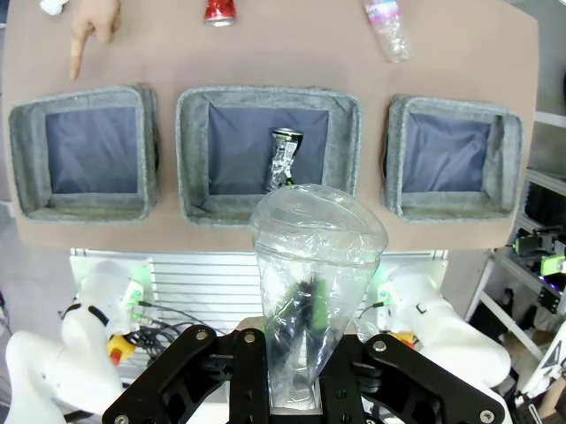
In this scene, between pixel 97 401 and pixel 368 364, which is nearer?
pixel 368 364

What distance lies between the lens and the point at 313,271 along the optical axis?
0.329ft

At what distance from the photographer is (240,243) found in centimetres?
61.9

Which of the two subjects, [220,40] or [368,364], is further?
[220,40]

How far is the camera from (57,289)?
5.243ft

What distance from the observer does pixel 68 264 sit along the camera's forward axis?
1.537m

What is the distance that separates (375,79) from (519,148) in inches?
13.16

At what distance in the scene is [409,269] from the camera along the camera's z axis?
2.723 ft

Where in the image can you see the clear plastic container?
[315, 256]

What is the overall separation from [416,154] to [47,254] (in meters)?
1.936

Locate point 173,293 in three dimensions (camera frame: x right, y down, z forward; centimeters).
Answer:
(-30.0, 20.6, 80.7)

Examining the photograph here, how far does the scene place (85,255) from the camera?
2.430 feet

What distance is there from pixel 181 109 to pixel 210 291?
0.518 m

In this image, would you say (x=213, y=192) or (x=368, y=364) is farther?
(x=213, y=192)

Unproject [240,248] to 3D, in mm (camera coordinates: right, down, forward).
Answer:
(-90, 62, 623)

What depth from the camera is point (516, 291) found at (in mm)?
2037

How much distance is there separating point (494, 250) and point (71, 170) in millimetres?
2259

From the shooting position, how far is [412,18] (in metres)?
0.490
